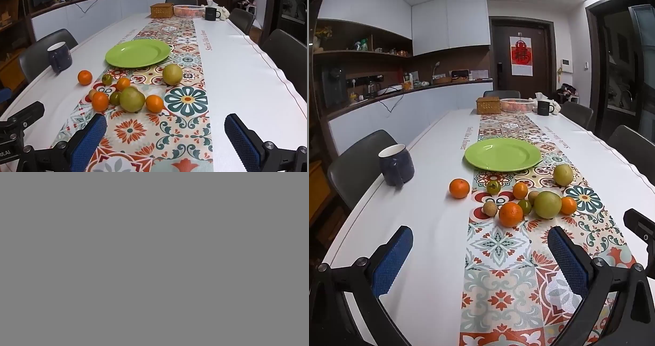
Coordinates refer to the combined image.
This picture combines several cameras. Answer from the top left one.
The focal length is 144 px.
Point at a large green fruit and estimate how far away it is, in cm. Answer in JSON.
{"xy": [132, 99], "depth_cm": 25.1}
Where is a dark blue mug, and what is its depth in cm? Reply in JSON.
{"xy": [60, 56], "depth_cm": 39.1}
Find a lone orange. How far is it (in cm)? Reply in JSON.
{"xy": [84, 77], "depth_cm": 33.1}
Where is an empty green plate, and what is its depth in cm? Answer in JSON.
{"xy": [138, 53], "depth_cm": 49.2}
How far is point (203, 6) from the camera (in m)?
1.087
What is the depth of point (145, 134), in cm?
22.6
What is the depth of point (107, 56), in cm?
44.6
